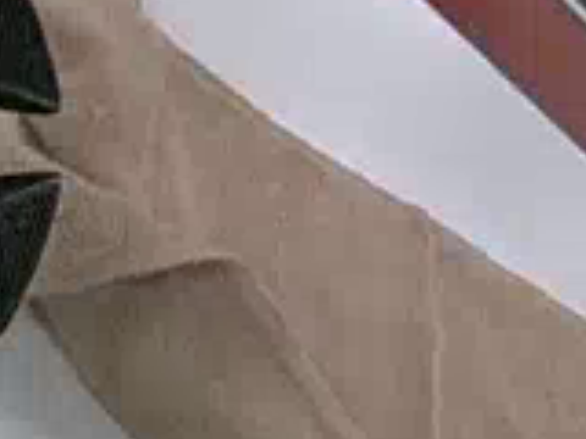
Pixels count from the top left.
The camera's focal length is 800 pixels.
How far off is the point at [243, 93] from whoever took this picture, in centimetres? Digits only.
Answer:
45.2
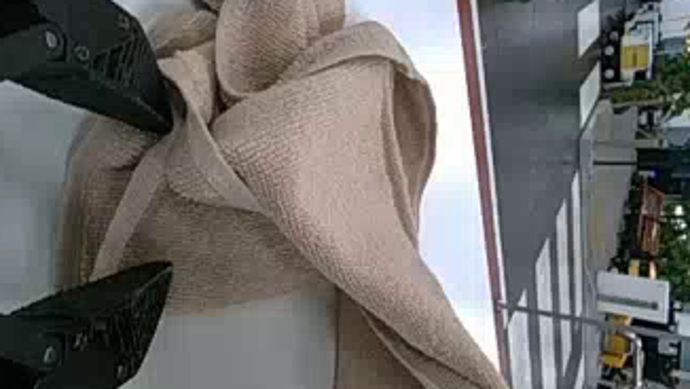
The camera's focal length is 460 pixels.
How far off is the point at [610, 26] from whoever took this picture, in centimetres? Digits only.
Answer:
826.1
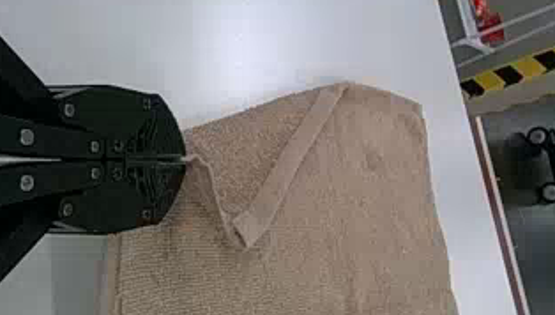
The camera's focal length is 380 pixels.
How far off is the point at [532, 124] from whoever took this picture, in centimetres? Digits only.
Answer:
387.5
